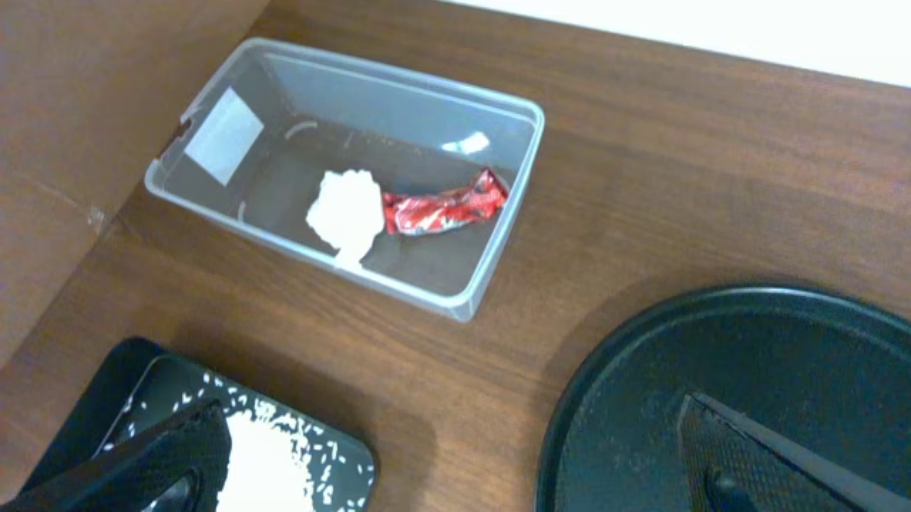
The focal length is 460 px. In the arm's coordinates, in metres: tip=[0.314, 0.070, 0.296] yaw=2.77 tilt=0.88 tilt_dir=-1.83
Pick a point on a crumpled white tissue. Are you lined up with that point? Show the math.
Crumpled white tissue: pixel (346, 214)
Going straight down, the gripper lands at: (505, 450)
Offset right in the picture ~ -0.144 m
Offset up in the picture ~ 0.209 m
Picture right, in the arm's axes = (cos(yaw), sin(yaw)) = (cos(2.77), sin(2.77)) = (-0.932, 0.363)
Picture up, in the arm's axes = (-sin(yaw), cos(yaw)) = (-0.363, -0.932)
Move = offset right * picture right + offset up * picture up = -0.144 * (-0.932, 0.363) + 0.209 * (-0.363, -0.932) = (0.058, -0.247) m
New position = tip + move = (0.314, 0.070) + (0.058, -0.247) = (0.372, -0.177) m
Length of the move = sqrt(0.058**2 + (-0.247)**2) = 0.254 m
Lined up (within 0.02 m)? 0.254 >= 0.02, so no
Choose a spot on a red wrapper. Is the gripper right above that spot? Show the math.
Red wrapper: pixel (443, 209)
Going straight down, the gripper lands at: (505, 450)
Offset right in the picture ~ -0.049 m
Offset up in the picture ~ 0.206 m
Picture right, in the arm's axes = (cos(yaw), sin(yaw)) = (cos(2.77), sin(2.77)) = (-0.932, 0.363)
Picture up, in the arm's axes = (-sin(yaw), cos(yaw)) = (-0.363, -0.932)
Move = offset right * picture right + offset up * picture up = -0.049 * (-0.932, 0.363) + 0.206 * (-0.363, -0.932) = (-0.029, -0.210) m
New position = tip + move = (0.314, 0.070) + (-0.029, -0.210) = (0.285, -0.140) m
Length of the move = sqrt((-0.029)**2 + (-0.210)**2) = 0.212 m
Lined up (within 0.02 m)? 0.212 >= 0.02, so no
